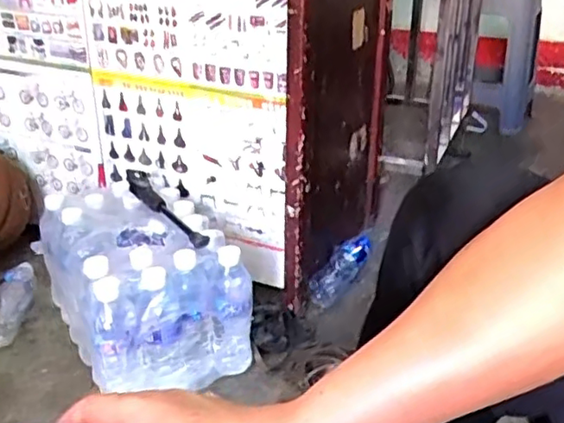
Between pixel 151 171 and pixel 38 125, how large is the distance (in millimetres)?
275

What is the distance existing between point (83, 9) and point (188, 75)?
219 millimetres

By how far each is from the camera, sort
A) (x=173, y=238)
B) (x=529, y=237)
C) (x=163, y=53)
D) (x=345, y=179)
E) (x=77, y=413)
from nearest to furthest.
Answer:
1. (x=529, y=237)
2. (x=77, y=413)
3. (x=173, y=238)
4. (x=163, y=53)
5. (x=345, y=179)

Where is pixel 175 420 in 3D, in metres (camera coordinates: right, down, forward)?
(-0.058, 0.114, 0.336)

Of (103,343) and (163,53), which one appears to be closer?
(103,343)

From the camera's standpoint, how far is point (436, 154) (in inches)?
57.14

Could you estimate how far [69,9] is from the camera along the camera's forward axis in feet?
3.512

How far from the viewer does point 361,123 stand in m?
1.270

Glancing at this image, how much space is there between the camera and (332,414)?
328 mm

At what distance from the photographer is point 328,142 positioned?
114.3 cm

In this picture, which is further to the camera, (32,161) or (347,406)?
(32,161)

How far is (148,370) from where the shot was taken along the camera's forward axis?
90.4 cm

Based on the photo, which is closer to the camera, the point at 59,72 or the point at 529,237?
the point at 529,237

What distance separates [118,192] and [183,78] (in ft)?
0.772

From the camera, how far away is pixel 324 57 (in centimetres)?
97.7

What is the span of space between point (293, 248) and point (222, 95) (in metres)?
0.287

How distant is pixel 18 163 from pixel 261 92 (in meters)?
0.614

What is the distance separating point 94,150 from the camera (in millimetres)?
1233

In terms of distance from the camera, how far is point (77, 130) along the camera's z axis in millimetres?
1234

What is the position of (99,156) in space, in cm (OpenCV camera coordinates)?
(-36.3, -10.9, 124.1)

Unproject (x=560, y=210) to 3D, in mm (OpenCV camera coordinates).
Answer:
(144, -1, 314)

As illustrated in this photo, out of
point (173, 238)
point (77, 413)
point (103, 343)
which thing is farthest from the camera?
point (173, 238)

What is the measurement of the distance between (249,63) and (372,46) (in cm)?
33.5
